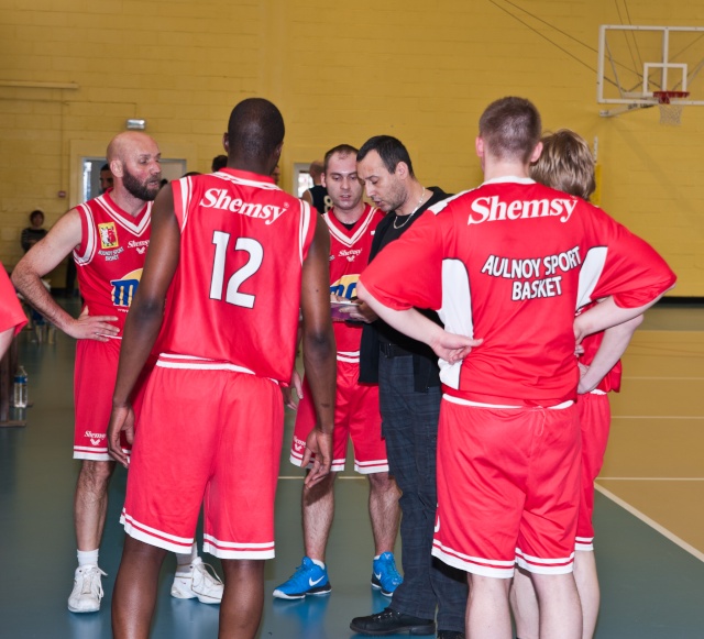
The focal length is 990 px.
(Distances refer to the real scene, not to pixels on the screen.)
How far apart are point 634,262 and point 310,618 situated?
211 centimetres

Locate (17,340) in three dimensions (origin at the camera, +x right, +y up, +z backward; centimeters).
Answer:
(-392, -24, -1153)

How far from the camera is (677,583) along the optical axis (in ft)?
15.1

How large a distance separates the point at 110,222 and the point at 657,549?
10.5 feet

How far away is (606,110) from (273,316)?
16.7m

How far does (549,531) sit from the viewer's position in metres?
2.88

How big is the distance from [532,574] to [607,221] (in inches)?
42.3

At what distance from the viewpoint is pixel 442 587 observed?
380cm

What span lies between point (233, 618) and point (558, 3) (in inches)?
685

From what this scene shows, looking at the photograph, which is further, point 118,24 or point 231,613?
point 118,24

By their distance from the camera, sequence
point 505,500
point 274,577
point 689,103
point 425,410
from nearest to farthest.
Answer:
point 505,500 → point 425,410 → point 274,577 → point 689,103

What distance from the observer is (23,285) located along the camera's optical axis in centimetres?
420

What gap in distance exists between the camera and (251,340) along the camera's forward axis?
9.85 feet

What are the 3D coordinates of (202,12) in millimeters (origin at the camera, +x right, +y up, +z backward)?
(-2666, 5489, -17641)

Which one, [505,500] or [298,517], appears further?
[298,517]

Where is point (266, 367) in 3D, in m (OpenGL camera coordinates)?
(-0.26, -0.15, -3.03)

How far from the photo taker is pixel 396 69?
1814cm

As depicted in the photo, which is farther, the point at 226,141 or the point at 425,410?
the point at 425,410

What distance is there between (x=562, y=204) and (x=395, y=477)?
1.63 m

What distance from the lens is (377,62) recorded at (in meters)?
18.1

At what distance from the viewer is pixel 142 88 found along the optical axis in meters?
17.8

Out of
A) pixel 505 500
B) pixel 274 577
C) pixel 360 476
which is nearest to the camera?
pixel 505 500

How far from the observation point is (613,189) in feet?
61.6
